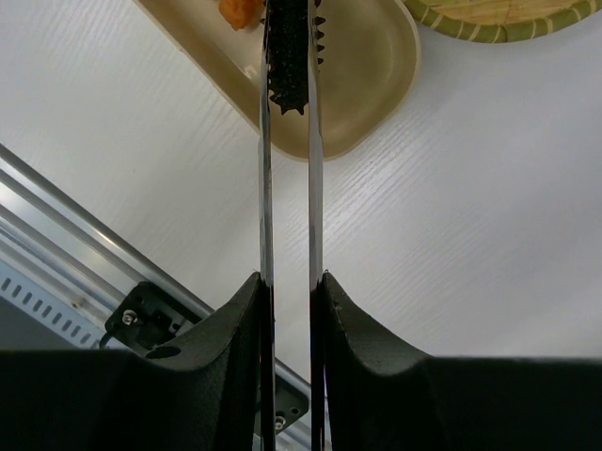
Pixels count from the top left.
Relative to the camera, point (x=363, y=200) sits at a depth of 27.4 centimeters.
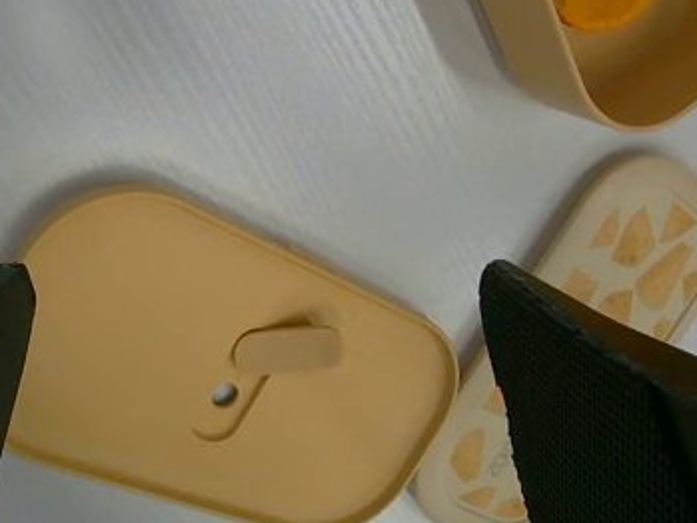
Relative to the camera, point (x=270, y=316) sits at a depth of 28.1 centimeters.
